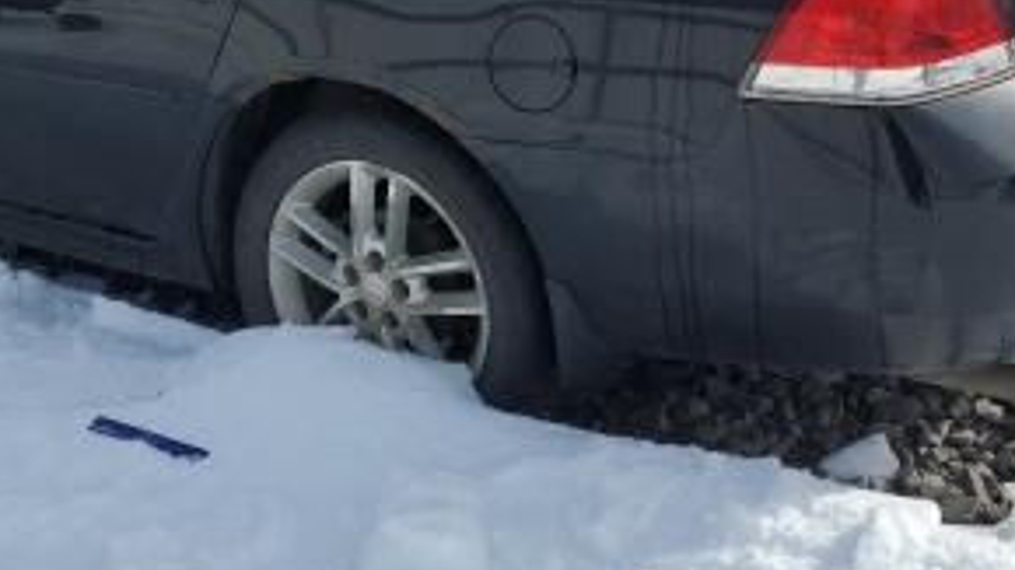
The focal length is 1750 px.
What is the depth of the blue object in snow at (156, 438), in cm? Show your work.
Edges: (89, 421), (210, 458)
Actual span: about 24.2 cm
Apparent span = sqrt((210 - 89)^2 + (458 - 421)^2) = 127 px
Distance = focal length * actual span / apparent span = 1750 * 24.2 / 127 = 333.5 cm
